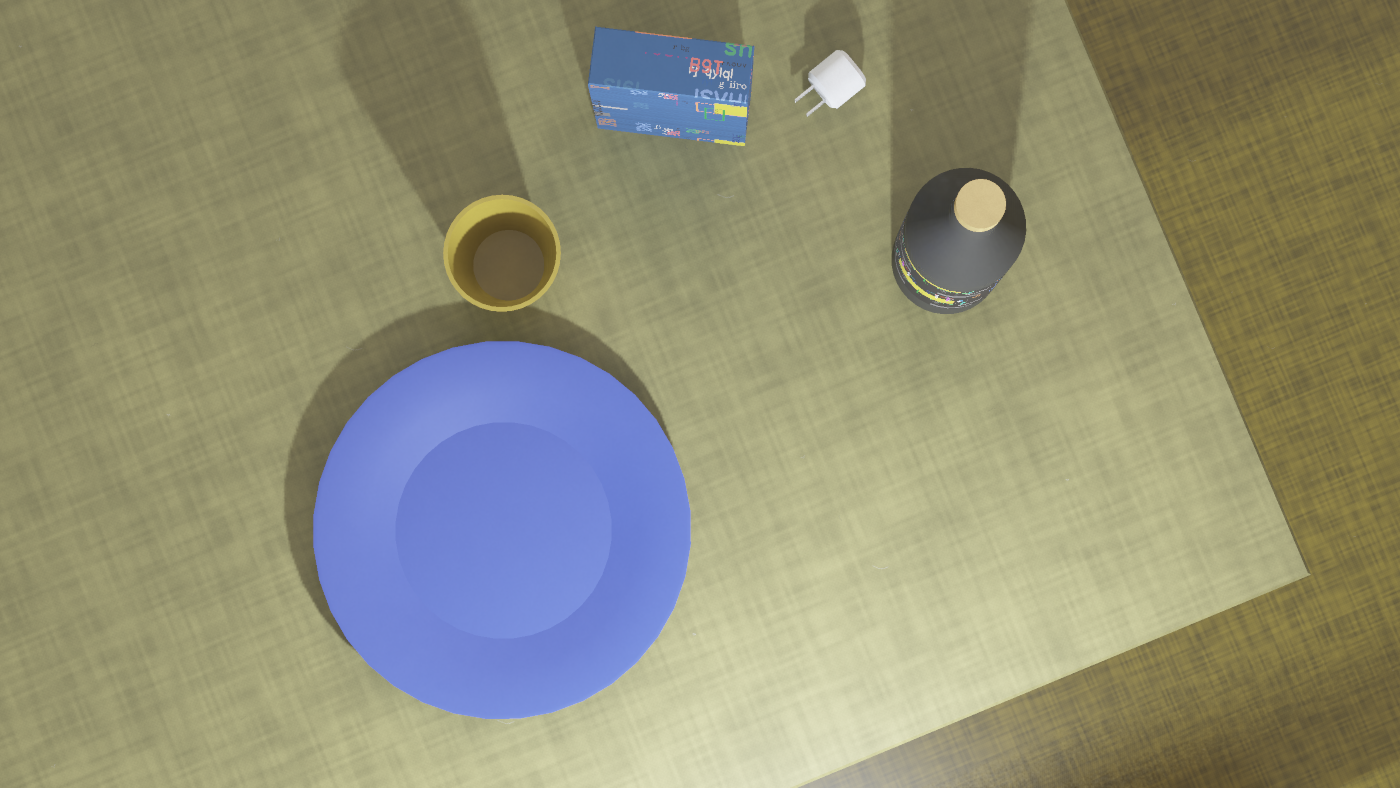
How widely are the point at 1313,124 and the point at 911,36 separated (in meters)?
0.794

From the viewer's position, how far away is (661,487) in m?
2.290

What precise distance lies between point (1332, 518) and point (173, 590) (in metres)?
1.150

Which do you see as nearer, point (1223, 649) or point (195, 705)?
point (195, 705)

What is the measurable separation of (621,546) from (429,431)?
154mm

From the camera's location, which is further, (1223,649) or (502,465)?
(1223,649)

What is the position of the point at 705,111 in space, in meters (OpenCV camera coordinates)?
(0.004, -0.184, 2.189)

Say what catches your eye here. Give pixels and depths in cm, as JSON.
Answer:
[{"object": "bottle", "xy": [958, 240], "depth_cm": 208.1}, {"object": "cup", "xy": [502, 253], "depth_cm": 231.4}]

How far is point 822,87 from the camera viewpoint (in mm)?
2299

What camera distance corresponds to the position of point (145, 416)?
231.1 cm

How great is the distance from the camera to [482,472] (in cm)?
230.3

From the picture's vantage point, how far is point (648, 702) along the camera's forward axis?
2.295 meters

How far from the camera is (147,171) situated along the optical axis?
7.621 feet

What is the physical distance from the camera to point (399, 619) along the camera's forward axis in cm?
229.0

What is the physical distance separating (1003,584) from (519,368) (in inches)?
14.31

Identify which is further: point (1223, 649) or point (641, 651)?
point (1223, 649)

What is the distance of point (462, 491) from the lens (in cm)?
230.2

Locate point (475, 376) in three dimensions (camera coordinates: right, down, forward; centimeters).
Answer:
(-15.4, -1.2, 229.8)
